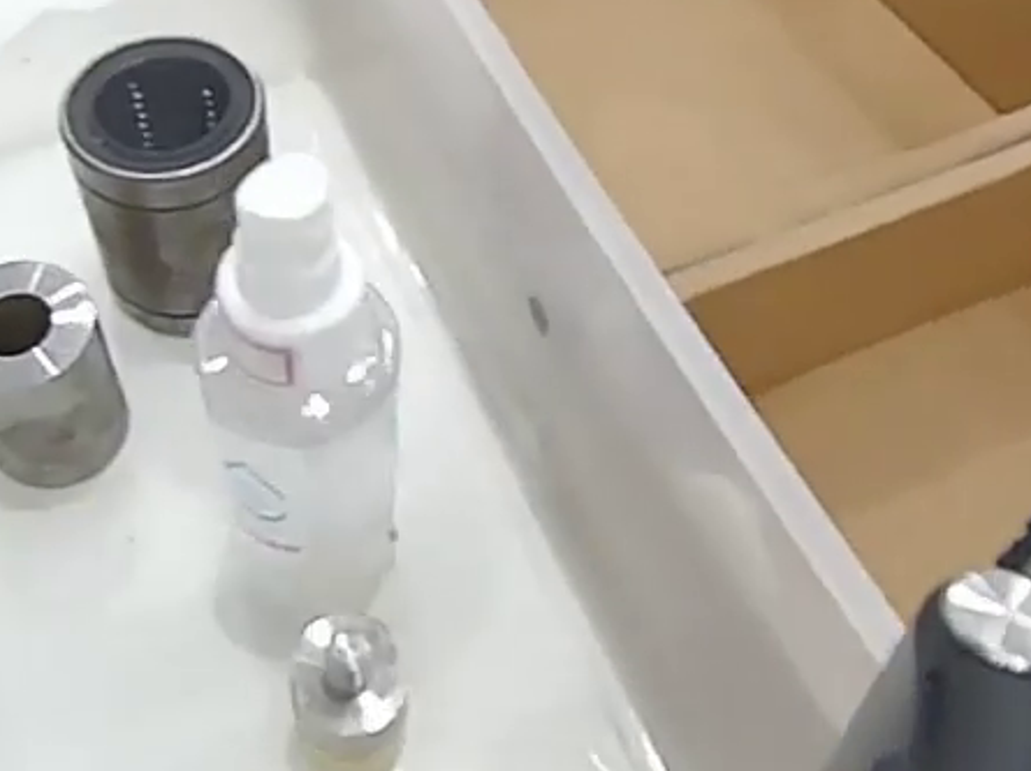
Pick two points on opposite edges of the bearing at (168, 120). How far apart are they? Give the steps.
Actual span ≈ 6.3 cm
Edge pixels: (106, 265), (202, 41)
Span in the image = √((202 − 106)² + (265 − 41)²) = 244 px
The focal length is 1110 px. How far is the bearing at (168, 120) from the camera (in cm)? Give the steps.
Depth = focal length × actual span / span in the image = 1110 × 6.3 / 244 = 28.7 cm
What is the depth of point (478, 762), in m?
0.259
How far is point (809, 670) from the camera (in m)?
0.193
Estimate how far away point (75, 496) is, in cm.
29.5
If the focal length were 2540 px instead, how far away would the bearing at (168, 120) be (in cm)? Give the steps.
Depth = focal length × actual span / span in the image = 2540 × 6.3 / 244 = 65.6 cm
